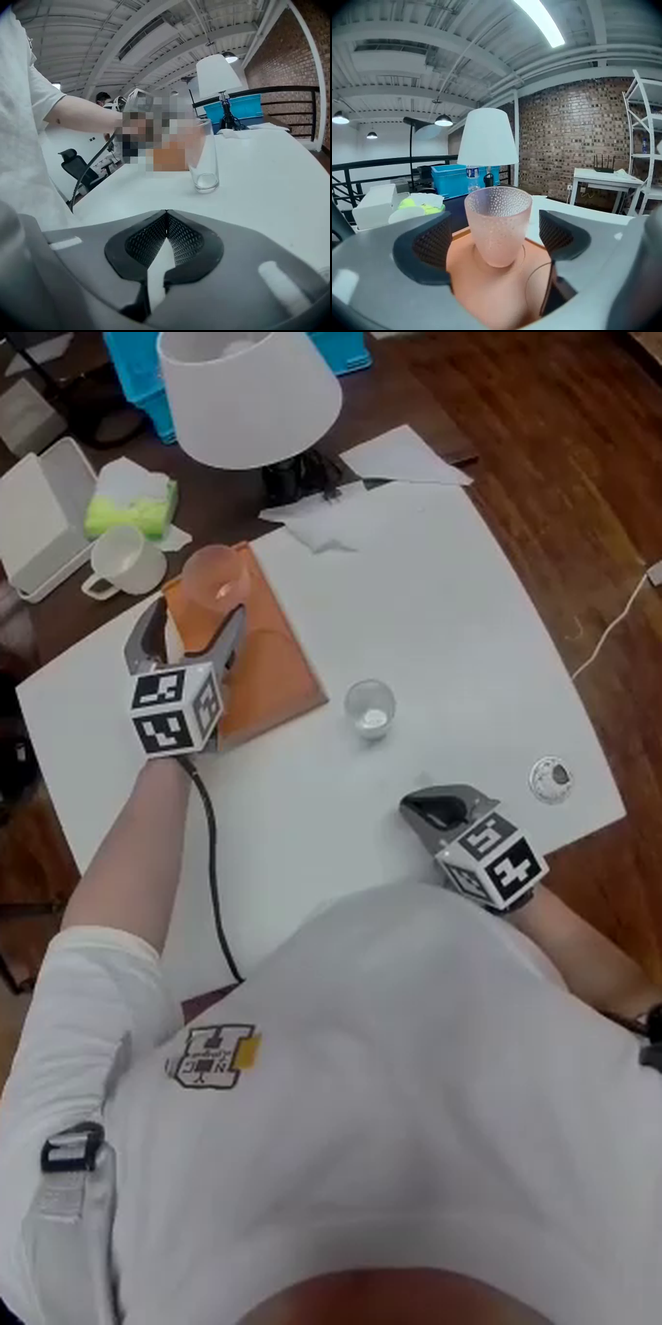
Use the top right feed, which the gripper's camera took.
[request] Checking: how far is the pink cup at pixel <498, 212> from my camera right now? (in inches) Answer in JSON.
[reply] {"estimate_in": 5.5}
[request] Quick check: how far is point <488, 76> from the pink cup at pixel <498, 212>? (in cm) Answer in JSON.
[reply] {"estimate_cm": 303.6}
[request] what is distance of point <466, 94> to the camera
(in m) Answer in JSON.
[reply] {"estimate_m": 2.833}
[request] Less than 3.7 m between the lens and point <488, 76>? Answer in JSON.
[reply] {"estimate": true}
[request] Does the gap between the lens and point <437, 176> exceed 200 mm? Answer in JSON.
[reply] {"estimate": true}
